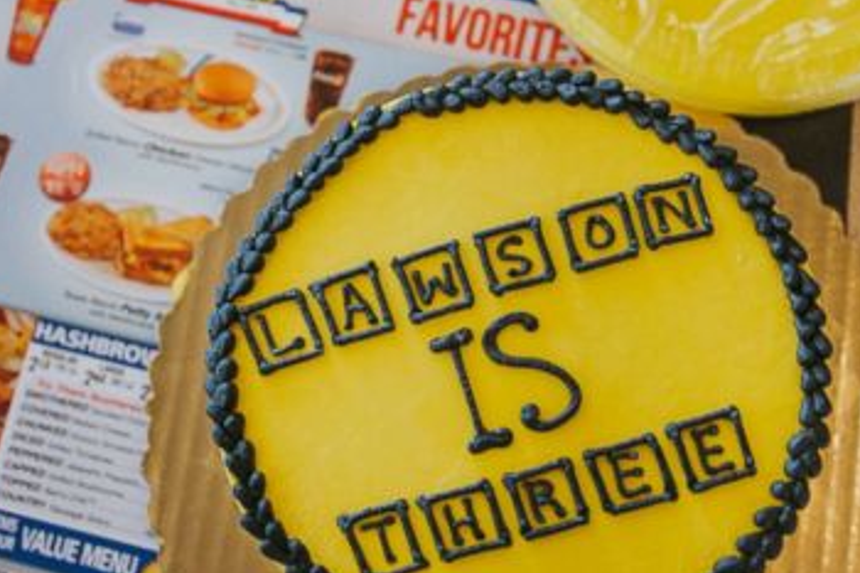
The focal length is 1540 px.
Measured from the camera, the farther of pixel (67, 256) and the birthday cake at pixel (522, 375) is pixel (67, 256).
The picture puts pixel (777, 50) at a depth of 24.5 inches.
The distance from the camera to pixel (507, 261) comes out to 21.2 inches.
